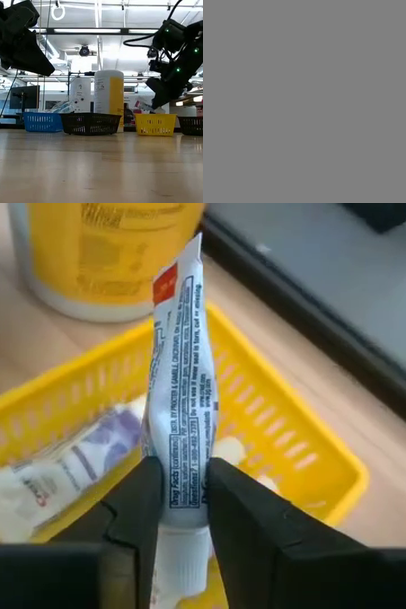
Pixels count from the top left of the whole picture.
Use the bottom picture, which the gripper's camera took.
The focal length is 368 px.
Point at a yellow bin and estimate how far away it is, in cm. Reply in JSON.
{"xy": [293, 430], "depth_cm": 16.8}
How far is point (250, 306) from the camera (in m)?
0.264
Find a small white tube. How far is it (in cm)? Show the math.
Pixel: (179, 372)
Opposite edges: (144, 418), (216, 423)
Span in pixels = √((216 - 144)² + (423 - 418)²) = 72 px
True span ≈ 2.1 cm
Distance from the camera = focal length · true span / span in pixels = 368 · 2.1 / 72 = 10.7 cm
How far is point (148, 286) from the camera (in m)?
0.209
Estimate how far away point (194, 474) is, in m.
0.099
